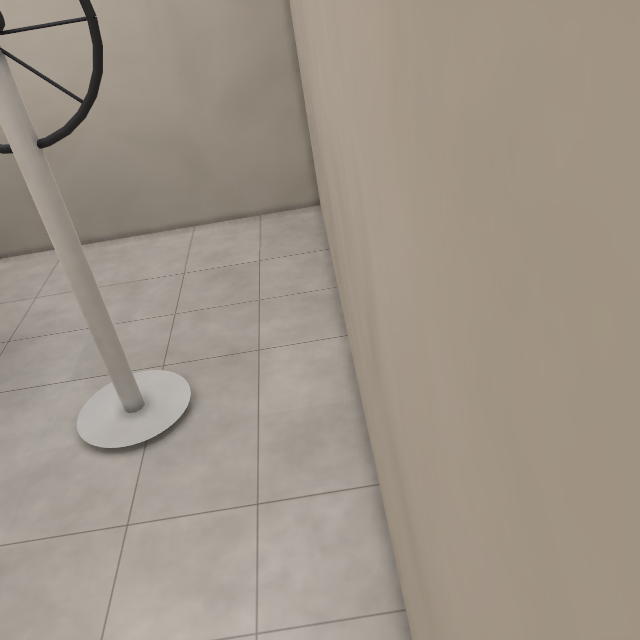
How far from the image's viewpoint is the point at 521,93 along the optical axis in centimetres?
14.9

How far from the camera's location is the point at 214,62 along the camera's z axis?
2383 mm

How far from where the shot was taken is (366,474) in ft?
4.58

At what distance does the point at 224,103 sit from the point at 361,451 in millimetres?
1649

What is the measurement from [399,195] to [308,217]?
2.31 metres

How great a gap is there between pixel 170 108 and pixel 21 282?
953mm

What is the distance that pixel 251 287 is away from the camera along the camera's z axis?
2.20 m

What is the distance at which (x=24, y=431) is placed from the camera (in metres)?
1.70

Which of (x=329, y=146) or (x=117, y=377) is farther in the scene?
(x=117, y=377)

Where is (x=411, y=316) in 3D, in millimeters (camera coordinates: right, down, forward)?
(62, -2, 407)

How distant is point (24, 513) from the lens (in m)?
1.45

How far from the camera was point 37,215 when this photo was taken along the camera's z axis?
2.66 meters

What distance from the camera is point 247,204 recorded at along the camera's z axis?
2715 mm

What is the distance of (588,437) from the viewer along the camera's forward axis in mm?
143

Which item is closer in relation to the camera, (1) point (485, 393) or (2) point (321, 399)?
(1) point (485, 393)

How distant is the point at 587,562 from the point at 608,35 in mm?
126

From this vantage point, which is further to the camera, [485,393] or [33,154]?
[33,154]

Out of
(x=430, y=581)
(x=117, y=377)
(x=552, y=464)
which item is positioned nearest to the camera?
(x=552, y=464)

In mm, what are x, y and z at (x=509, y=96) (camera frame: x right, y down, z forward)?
(50, -58, 158)

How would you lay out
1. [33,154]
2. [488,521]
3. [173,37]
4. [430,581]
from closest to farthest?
1. [488,521]
2. [430,581]
3. [33,154]
4. [173,37]

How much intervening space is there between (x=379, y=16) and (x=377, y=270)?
0.28m

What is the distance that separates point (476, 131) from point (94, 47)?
120.9 cm

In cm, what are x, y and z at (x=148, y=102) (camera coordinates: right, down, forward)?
(-69.5, -88.2, 244.4)
